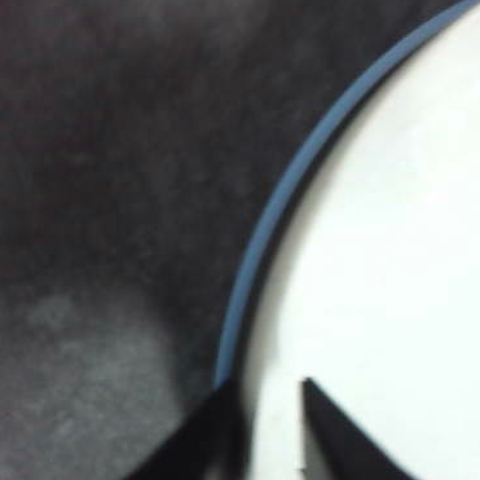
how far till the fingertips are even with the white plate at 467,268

Roughly 0.044 m

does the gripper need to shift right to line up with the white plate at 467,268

Yep

